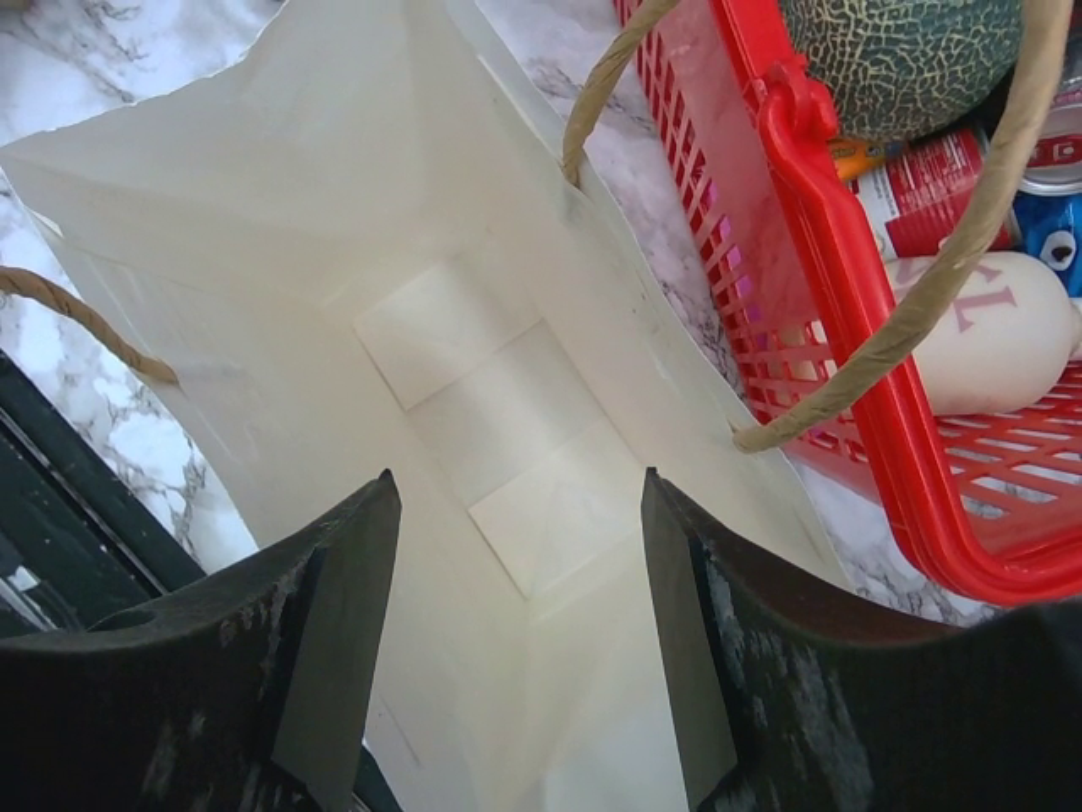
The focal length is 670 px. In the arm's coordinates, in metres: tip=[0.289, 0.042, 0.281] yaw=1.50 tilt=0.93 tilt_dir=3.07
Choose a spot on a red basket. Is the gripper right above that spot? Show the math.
Red basket: at (978, 494)
Spot straight below the gripper: (540, 464)
Gap right in the picture ≈ 0.156 m
Gap up in the picture ≈ -0.008 m
Picture right, in the arm's axes = (cos(yaw), sin(yaw)) = (cos(1.50), sin(1.50)) = (0.071, 0.997)
Picture up, in the arm's axes = (-sin(yaw), cos(yaw)) = (-0.997, 0.071)
Move = gap right · picture right + gap up · picture up = 0.156 · (0.071, 0.997) + (-0.008) · (-0.997, 0.071) = (0.019, 0.155) m
Goal = tip + move = (0.289, 0.042) + (0.019, 0.155) = (0.308, 0.197) m
Distance to move = √(0.019² + 0.155²) = 0.156 m
Lined up (within 0.02 m)? 0.156 ≥ 0.02, so no
